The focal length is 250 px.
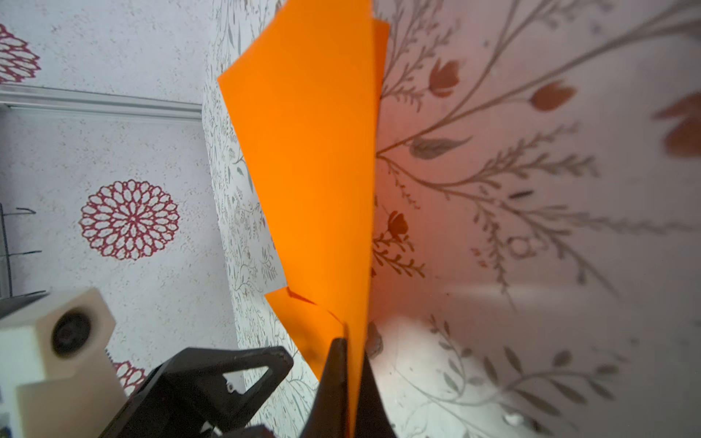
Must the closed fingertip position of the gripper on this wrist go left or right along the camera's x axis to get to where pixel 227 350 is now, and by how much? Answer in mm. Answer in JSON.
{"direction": "left", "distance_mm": 80}

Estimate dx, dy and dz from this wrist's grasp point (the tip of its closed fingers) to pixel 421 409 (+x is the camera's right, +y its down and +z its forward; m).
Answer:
(0.033, 0.030, 0.012)

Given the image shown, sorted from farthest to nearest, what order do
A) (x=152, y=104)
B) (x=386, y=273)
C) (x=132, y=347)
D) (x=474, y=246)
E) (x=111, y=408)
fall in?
(x=152, y=104), (x=132, y=347), (x=111, y=408), (x=386, y=273), (x=474, y=246)

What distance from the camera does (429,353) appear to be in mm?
99

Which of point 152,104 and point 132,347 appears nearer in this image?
point 132,347

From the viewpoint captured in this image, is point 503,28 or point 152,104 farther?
point 152,104

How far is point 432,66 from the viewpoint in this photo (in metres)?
0.08

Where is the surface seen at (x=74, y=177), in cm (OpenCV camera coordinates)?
(-57.0, -7.0, 50.7)

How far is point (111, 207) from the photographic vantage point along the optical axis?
0.53m

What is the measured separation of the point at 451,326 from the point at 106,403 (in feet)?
0.64

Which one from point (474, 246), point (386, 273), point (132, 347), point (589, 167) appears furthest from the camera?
point (132, 347)

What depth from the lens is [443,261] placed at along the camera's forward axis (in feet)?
0.29

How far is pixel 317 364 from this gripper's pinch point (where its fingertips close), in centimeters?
10.0

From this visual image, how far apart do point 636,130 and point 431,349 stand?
0.09m

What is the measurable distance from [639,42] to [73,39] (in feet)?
2.17

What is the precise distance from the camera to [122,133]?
56.1cm

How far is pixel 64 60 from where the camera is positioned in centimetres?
43.4

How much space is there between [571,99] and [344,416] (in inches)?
3.63

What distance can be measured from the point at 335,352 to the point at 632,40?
0.338ft

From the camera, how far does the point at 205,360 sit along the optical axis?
159 mm

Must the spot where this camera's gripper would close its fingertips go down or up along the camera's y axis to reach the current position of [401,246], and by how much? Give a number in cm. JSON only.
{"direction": "up", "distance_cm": 3.7}

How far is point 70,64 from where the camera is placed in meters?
0.44

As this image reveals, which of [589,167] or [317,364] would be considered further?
[317,364]

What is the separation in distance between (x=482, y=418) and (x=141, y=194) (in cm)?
71.8

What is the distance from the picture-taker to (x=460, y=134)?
0.253 ft

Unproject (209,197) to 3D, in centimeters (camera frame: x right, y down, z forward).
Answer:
(-36.3, -3.8, 63.6)

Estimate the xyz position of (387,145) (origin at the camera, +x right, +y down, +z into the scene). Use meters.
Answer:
(0.016, -0.027, 0.103)
